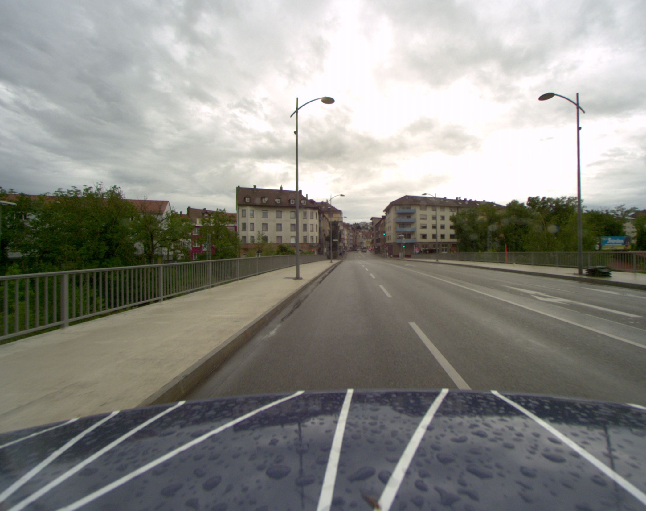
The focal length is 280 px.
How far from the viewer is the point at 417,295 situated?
29.7 feet

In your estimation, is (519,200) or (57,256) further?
(519,200)

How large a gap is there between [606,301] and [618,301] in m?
0.33

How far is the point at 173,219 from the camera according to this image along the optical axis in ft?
170

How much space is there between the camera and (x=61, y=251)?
39520 millimetres

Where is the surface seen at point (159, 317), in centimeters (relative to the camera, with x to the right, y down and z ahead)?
(-365, 139, 682)

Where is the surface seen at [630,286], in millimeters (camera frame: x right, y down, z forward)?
(11163, 1125, 9118)

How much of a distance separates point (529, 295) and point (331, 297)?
20.9ft

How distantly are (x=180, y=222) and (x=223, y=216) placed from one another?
8.46 metres

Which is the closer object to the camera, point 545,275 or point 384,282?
point 384,282

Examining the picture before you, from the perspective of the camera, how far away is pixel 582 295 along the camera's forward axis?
826 centimetres

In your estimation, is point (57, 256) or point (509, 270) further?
point (57, 256)

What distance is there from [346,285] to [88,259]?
143ft

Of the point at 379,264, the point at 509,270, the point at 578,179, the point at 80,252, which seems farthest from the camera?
the point at 80,252

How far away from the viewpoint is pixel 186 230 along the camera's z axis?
52215mm

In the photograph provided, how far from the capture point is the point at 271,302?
831cm

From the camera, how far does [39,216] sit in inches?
1910

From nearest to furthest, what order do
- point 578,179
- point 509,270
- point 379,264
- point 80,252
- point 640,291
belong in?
point 640,291, point 578,179, point 509,270, point 379,264, point 80,252

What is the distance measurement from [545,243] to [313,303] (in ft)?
96.9

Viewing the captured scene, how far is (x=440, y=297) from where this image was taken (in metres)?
8.44

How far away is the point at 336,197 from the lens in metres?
35.4

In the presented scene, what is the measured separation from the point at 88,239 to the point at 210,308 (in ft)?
151

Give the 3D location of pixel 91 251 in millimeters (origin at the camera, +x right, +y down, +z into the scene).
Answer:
(-30123, -613, 40289)
